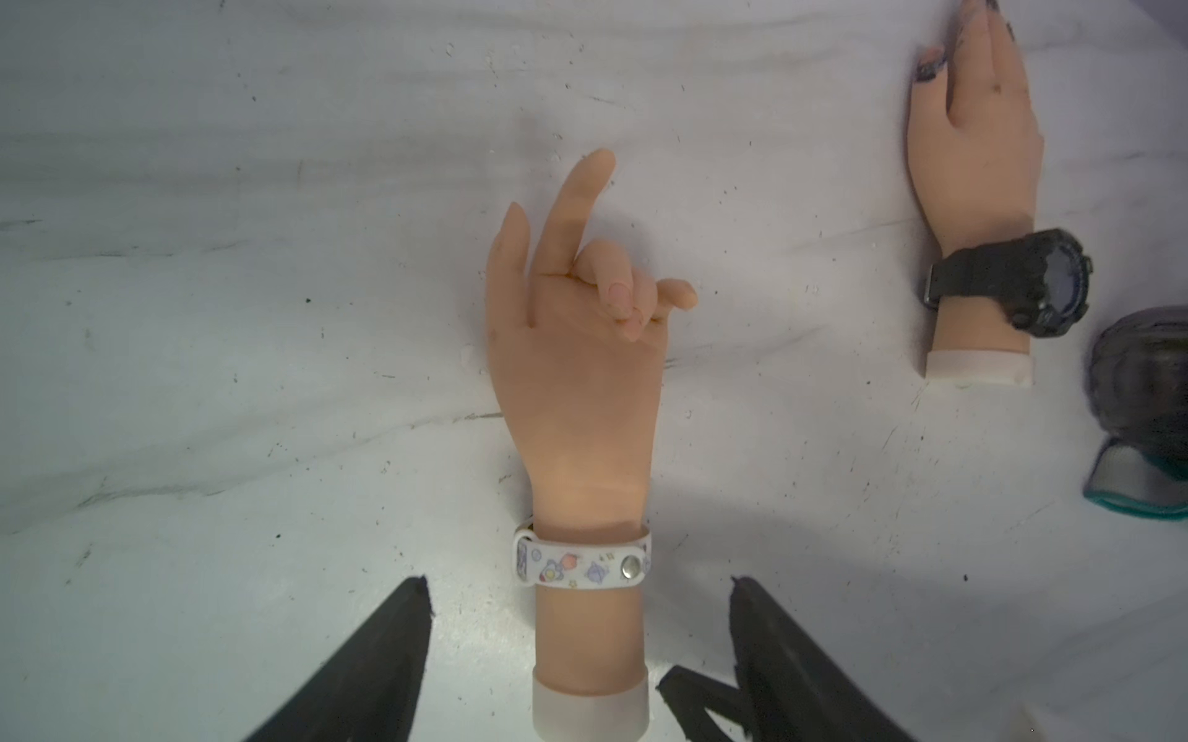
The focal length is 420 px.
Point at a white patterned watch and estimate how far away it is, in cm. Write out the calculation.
Position in the image: (550, 565)
Endpoints: (513, 551), (650, 559)
Apparent size = √((650 - 513)² + (559 - 551)²) = 137 px
True size ≈ 5.7 cm
Depth = focal length × true size / apparent size = 420 × 5.7 / 137 = 17.5 cm
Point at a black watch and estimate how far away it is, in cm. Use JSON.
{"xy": [1033, 271], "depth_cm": 21.9}
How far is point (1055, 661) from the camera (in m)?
0.303
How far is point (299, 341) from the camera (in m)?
0.190
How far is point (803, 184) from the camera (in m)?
0.258
